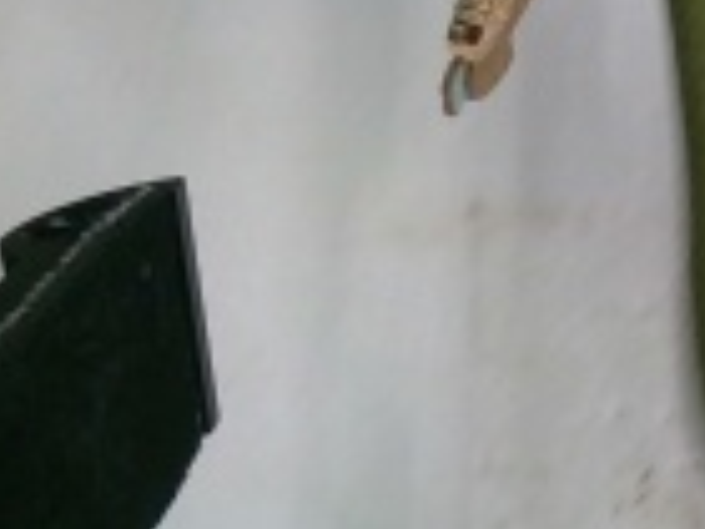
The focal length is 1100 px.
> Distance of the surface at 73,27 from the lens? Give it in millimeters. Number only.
278
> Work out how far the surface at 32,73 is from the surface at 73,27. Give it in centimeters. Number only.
1.6
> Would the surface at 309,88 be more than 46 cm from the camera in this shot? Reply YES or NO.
NO
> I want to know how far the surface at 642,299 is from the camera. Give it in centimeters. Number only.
24.5
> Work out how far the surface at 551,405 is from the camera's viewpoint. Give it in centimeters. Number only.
23.2
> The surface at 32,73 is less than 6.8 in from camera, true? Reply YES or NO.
NO
